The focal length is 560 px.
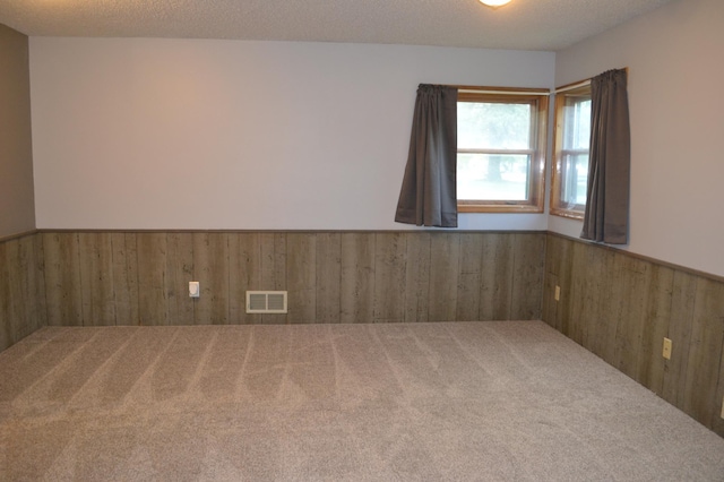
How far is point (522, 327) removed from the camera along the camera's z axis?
4.67m

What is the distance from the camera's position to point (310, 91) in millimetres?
4520

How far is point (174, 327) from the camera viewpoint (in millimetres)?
4570

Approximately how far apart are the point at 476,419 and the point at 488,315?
2.00 metres

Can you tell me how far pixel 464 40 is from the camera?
433cm

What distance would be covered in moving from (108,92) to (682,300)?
14.1ft

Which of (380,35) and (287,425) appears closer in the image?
(287,425)

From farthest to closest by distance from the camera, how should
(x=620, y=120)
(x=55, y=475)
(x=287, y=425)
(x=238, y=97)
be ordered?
(x=238, y=97)
(x=620, y=120)
(x=287, y=425)
(x=55, y=475)

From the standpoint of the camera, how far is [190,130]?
448cm

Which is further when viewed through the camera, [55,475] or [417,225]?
[417,225]

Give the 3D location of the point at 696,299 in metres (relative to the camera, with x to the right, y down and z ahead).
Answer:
(1.81, 0.32, 3.01)

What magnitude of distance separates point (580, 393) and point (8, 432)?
310 centimetres

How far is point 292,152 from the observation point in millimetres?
4562

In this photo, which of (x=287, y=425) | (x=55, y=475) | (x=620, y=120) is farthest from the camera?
(x=620, y=120)

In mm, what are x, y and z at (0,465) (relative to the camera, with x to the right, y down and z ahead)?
(-1592, 989, 2449)

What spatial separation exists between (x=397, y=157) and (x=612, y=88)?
1700 mm

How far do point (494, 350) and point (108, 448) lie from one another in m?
2.63

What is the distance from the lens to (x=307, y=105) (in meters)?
4.53

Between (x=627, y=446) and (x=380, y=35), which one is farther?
(x=380, y=35)

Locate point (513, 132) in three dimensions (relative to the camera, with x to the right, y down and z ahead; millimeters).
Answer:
(1306, -934, 4809)

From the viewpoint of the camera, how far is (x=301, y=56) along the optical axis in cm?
448

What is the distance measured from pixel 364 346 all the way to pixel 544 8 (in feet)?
8.48

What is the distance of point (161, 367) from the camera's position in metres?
3.65
